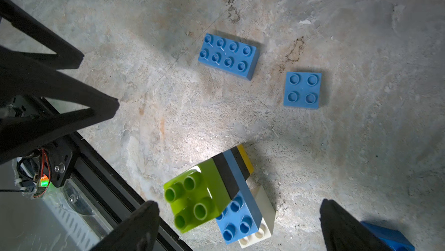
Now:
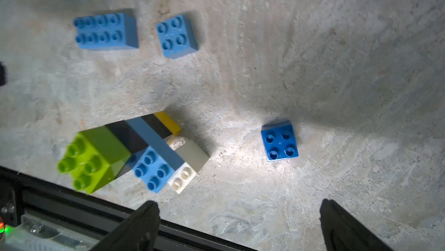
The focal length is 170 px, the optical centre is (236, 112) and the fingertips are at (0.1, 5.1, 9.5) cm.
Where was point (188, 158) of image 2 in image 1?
[264, 213]
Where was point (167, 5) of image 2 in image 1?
[298, 54]
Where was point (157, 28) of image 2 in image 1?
[287, 75]
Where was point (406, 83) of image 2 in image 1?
out of view
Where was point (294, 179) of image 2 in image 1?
out of view
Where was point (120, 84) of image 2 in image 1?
[216, 105]
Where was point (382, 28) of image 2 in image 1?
out of view
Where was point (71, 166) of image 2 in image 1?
[178, 195]
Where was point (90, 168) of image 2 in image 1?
[203, 212]
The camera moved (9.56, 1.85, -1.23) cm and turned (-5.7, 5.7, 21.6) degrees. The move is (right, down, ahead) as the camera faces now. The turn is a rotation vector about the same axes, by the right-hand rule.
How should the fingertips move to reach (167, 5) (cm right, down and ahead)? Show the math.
Match in image 1: (298, 54)
Lens distortion: small
With the camera's turn undone = (298, 54) rotated by (5.7, -5.7, -21.6) degrees = (253, 20)
Parallax in x = 253 - 167 = 86 px
Pixels from centre = 253 - 236 = 17 px
Depth = (focal length * move right - pixels from centre * move ahead) / parallax = (170 * 9.56 - 17 * (-1.23)) / 86 = (1625.2 - (-20.91)) / 86 = 1646.11 / 86 = 19.1 cm
Right of the camera: about -7.9 cm
Down from the camera: about -11.2 cm
Offset = (right, down, depth) - fingertips = (-7.9, -11.2, 19.1) - (0.1, 5.1, 9.5) = (-8.0, -16.3, 9.6) cm
Would closing now pinch that exact spot? no
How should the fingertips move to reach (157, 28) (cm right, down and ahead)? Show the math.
Match in image 1: (287, 75)
Lens distortion: small
With the camera's turn undone = (287, 75) rotated by (5.7, -5.7, -21.6) degrees = (250, 45)
Parallax in x = 250 - 157 = 93 px
Pixels from centre = 250 - 236 = 14 px
Depth = (focal length * move right - pixels from centre * move ahead) / parallax = (170 * 9.56 - 14 * (-1.23)) / 93 = (1625.2 - (-17.22)) / 93 = 1642.42 / 93 = 17.7 cm
Right of the camera: about -8.3 cm
Down from the camera: about -8.2 cm
Offset = (right, down, depth) - fingertips = (-8.3, -8.2, 17.7) - (0.1, 5.1, 9.5) = (-8.4, -13.3, 8.2) cm
Would closing now pinch that exact spot? no
